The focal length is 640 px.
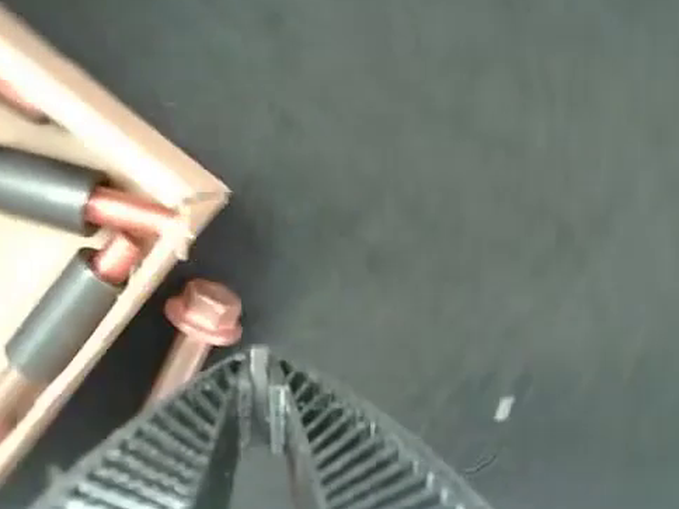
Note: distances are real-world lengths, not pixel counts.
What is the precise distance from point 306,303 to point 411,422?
0.04 meters

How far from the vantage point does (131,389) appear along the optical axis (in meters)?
0.17

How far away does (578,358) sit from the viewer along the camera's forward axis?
6.04 inches

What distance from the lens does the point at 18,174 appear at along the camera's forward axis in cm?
14.1

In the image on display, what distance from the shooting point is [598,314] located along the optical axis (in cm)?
15.0

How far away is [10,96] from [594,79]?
0.417 feet

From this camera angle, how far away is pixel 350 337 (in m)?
0.15

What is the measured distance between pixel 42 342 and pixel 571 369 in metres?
0.12

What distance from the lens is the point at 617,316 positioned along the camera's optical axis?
15.0 centimetres

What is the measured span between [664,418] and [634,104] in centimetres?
7.6

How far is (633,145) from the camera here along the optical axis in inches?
5.45

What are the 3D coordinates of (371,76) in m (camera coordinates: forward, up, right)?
(0.135, 0.038, 0.007)

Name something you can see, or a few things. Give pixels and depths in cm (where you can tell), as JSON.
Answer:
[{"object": "counter", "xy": [514, 133], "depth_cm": 13.8}, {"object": "cardboard box", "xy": [52, 79]}]

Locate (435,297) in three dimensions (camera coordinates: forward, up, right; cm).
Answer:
(15.0, -1.0, 2.2)

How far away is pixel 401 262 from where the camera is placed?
148 millimetres
